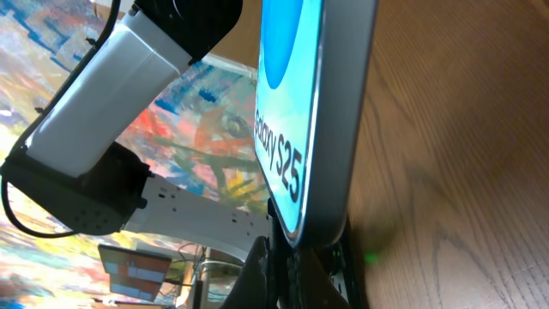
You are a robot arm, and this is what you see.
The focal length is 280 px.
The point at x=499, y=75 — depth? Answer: 0.320 meters
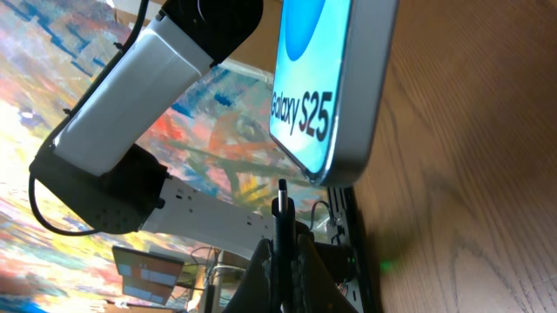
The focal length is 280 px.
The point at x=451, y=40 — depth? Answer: 0.429 meters
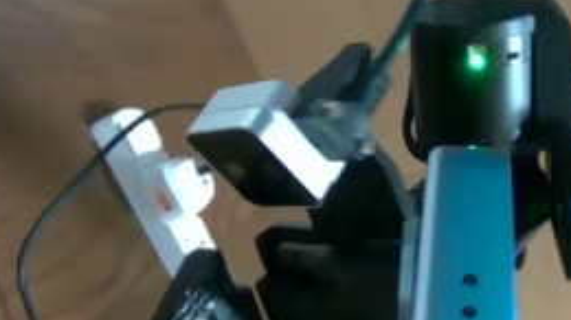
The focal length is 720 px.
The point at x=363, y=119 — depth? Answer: 0.247 meters
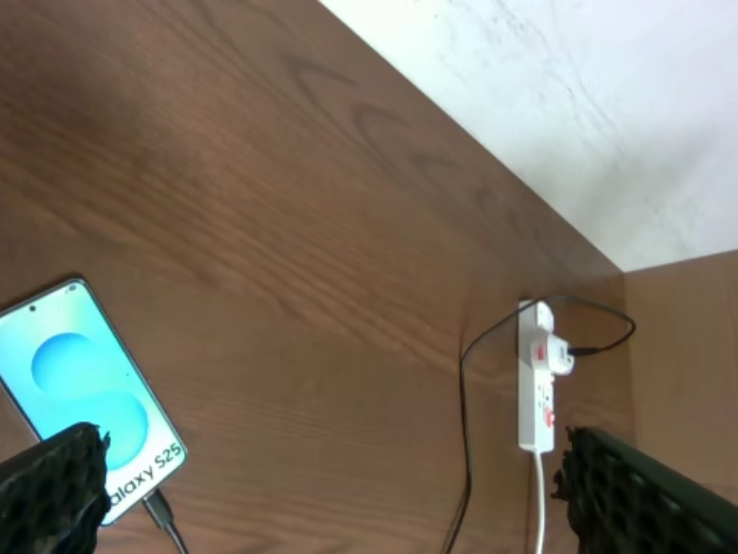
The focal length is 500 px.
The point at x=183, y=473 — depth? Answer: 0.343 meters
